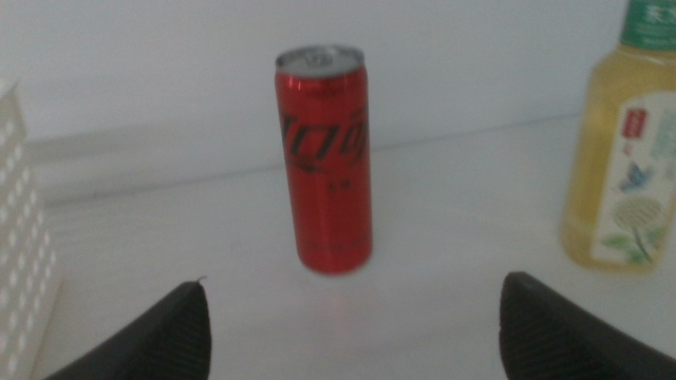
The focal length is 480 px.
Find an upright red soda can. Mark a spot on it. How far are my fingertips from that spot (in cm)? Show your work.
Where the fingertips would meet: pixel (358, 307), depth ≈ 11.9 cm
Upright red soda can: pixel (324, 158), depth ≈ 27.9 cm
Ahead = object depth - fingertip depth = 27.9 - 11.9 = 16.0 cm
Right of the fingertips ≈ -1.4 cm
Down from the fingertips ≈ -4.8 cm
Straight-line distance = sqrt(ahead^2 + right^2 + down^2) = sqrt(16.0^2 + (-1.4)^2 + (-4.8)^2) = 16.8 cm
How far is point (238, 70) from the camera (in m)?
0.436
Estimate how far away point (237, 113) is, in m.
0.458
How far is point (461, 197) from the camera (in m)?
0.414
